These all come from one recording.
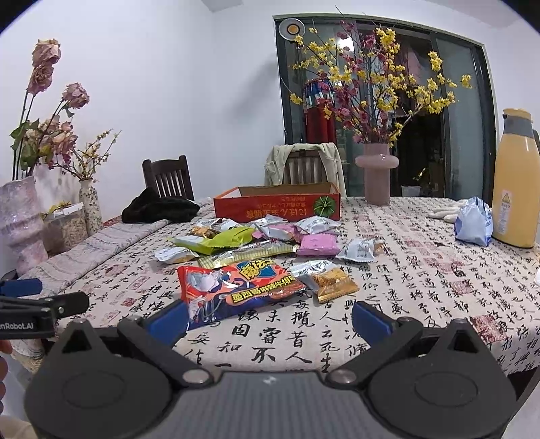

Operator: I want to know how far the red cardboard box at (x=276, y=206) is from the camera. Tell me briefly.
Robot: Roughly 62.1 centimetres.
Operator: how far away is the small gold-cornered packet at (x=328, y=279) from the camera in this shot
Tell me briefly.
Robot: About 30.4 centimetres from the camera.
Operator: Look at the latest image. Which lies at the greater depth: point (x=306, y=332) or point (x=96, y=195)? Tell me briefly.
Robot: Point (x=96, y=195) is more distant.
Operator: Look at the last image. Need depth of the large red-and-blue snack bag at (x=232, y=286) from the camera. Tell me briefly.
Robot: It's 29.2 centimetres away.
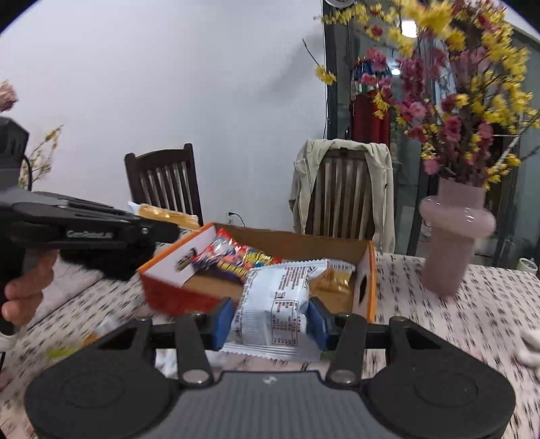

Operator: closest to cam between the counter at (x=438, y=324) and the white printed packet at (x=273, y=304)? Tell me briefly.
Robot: The white printed packet is the nearer one.
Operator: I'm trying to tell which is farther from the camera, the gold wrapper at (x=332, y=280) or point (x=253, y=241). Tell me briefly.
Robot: I think point (x=253, y=241).
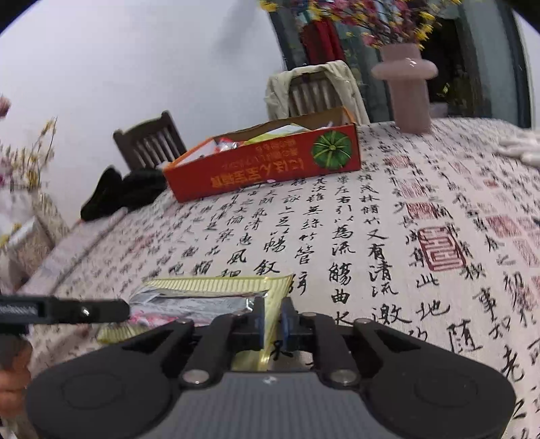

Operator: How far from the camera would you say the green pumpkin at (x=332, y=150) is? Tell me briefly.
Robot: Estimated at 32.5 centimetres.
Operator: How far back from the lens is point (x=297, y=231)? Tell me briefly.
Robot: It's about 25.3 centimetres away.
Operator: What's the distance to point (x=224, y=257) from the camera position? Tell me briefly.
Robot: Approximately 25.4 centimetres.
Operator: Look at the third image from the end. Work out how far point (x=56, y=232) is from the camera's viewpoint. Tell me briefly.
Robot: Maybe 51.9 centimetres.
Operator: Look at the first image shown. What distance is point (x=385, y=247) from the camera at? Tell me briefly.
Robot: It's 42.8 centimetres away.
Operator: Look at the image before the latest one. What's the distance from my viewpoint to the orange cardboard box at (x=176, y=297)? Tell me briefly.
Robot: Its depth is about 31.7 centimetres.
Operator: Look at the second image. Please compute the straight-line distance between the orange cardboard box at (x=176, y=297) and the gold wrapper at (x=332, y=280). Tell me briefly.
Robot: Approximately 24.5 centimetres.
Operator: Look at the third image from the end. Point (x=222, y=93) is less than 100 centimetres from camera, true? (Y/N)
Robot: N.
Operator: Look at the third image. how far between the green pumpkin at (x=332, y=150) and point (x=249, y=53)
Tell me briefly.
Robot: Approximately 174.2 centimetres.
